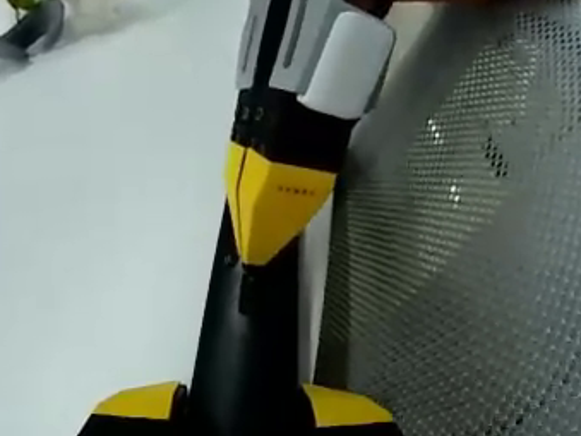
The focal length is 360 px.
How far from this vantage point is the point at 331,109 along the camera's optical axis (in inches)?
3.96

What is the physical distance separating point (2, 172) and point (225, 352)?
0.23 meters

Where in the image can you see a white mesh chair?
(535,278)

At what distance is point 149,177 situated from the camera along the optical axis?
220mm

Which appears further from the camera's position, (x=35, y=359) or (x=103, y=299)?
(x=103, y=299)

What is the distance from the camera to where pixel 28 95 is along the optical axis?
1.020 ft

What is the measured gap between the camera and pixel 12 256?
0.16 meters

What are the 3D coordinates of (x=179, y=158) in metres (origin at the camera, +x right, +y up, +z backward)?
(-0.075, 0.040, -0.236)

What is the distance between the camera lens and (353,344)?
0.15 metres

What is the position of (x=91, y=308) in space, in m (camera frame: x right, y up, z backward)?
(-0.091, -0.043, -0.147)

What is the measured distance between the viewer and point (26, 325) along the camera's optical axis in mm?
133

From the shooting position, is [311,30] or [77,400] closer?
[311,30]

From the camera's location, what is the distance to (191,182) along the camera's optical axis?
0.22 meters

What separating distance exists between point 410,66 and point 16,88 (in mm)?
432

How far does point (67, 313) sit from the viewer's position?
0.14m

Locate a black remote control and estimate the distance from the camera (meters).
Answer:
(239,339), 0.127 meters

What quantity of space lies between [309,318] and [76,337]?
10.5cm

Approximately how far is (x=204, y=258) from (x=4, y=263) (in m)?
0.12

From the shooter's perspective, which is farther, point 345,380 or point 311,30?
point 345,380
